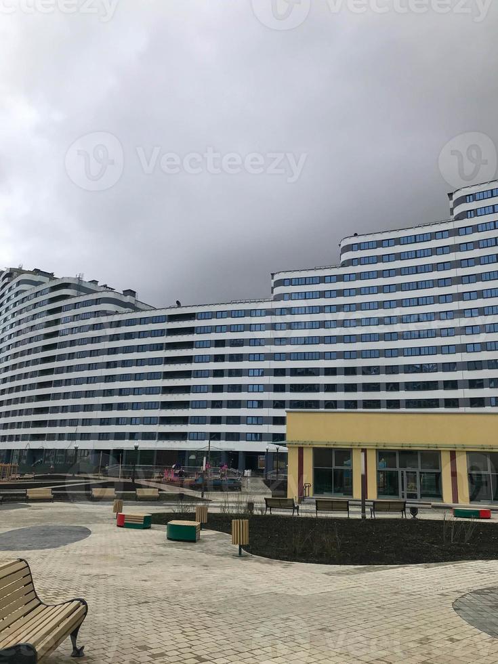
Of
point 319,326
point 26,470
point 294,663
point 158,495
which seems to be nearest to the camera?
point 294,663

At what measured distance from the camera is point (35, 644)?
511 cm

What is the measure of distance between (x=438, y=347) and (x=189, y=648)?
2689 inches

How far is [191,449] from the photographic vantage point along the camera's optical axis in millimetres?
76500

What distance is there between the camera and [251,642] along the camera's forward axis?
6754 millimetres

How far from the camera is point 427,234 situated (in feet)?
238

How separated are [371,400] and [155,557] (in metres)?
61.3

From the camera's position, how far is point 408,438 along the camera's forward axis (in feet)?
109

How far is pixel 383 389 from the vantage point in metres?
71.1

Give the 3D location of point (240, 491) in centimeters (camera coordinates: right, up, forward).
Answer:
(-77, -1386, 4278)

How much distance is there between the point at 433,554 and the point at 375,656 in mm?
9146

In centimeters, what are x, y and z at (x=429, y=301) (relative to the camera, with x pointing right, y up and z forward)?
(2592, 434, 7081)

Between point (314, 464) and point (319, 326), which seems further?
point (319, 326)

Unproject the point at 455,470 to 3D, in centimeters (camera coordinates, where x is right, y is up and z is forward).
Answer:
(1354, -908, 3225)

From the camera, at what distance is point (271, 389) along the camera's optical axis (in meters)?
75.6

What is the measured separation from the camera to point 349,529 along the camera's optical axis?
19.6 meters

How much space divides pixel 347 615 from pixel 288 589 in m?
2.17

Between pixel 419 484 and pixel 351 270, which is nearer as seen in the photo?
pixel 419 484

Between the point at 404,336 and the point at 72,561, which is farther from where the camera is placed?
the point at 404,336

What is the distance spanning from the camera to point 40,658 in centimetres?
484

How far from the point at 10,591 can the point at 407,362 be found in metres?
69.6

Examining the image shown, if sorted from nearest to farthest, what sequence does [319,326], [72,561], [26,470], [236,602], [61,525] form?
1. [236,602]
2. [72,561]
3. [61,525]
4. [26,470]
5. [319,326]

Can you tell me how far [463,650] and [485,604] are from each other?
115 inches
